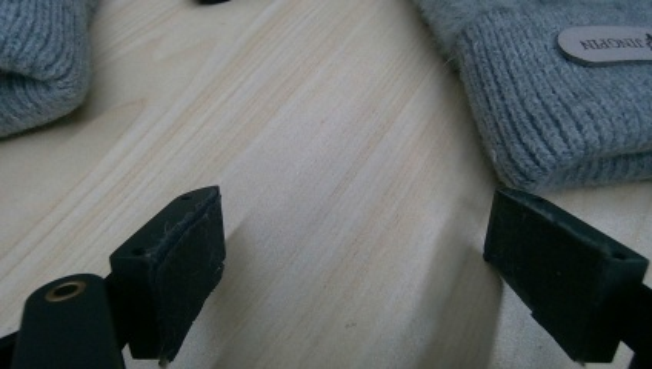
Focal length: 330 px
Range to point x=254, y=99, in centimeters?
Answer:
It's about 13.3 centimeters away.
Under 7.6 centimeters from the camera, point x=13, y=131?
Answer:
no
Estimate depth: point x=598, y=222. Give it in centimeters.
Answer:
Somewhere near 11.0 centimeters.
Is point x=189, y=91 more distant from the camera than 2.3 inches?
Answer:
yes
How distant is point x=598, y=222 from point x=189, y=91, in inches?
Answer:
It's about 6.1 inches.
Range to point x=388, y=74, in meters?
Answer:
Somewhere near 0.139 meters.
